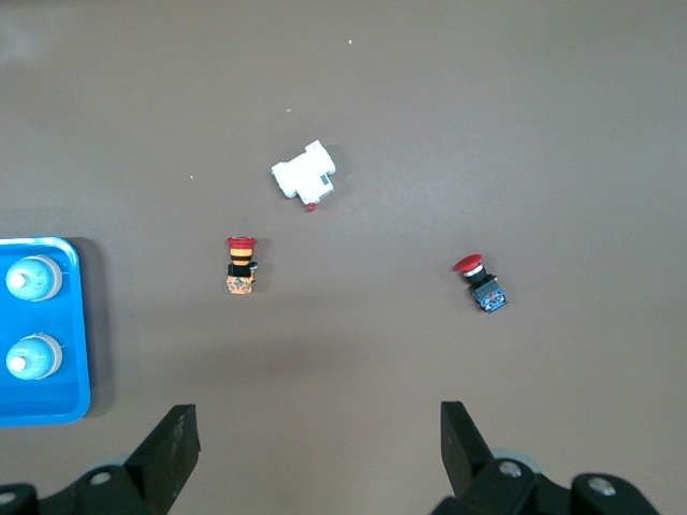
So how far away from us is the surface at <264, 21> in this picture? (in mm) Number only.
577
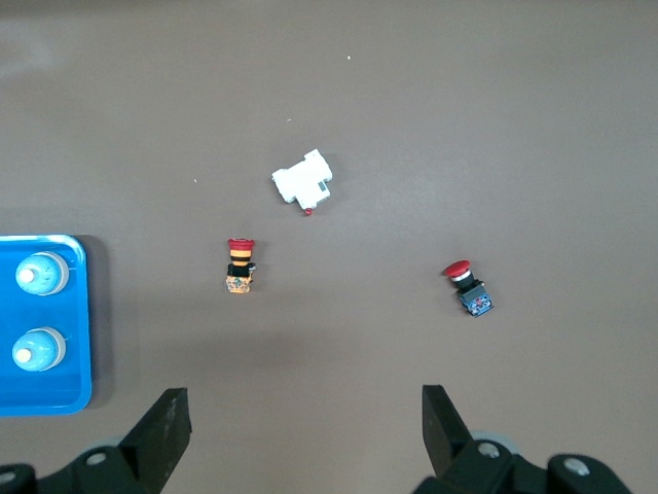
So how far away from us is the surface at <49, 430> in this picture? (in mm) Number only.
609
